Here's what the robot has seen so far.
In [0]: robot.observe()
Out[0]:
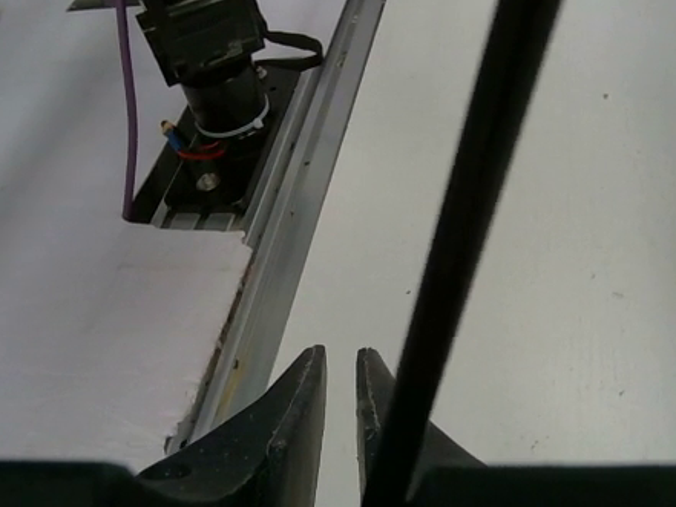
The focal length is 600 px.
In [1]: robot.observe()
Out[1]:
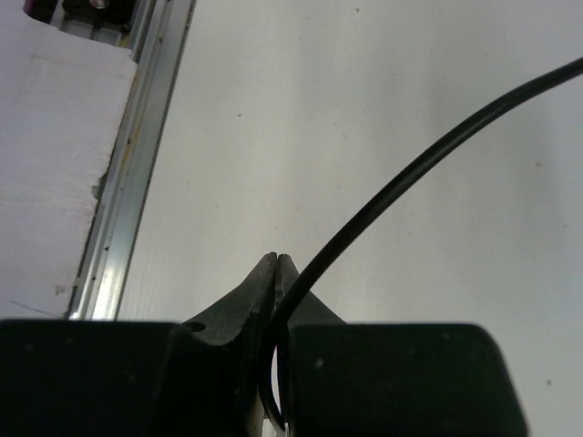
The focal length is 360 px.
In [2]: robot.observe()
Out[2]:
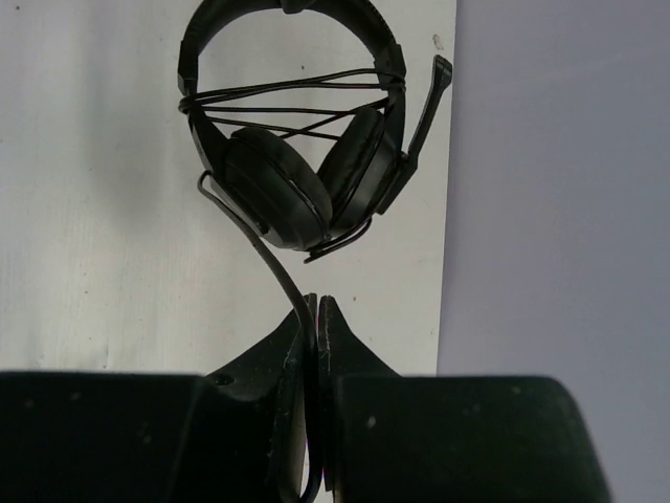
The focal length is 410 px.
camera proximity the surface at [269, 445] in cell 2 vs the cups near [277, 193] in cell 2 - the surface at [269, 445] in cell 2
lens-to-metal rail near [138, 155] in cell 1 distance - 14.6 inches
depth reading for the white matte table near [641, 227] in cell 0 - 15.1 inches
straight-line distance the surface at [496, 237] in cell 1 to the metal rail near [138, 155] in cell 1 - 17.1 inches
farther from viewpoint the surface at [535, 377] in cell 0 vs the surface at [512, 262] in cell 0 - the surface at [512, 262] in cell 0
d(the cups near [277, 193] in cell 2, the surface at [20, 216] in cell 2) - 9.7 inches
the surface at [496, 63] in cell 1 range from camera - 20.8 inches
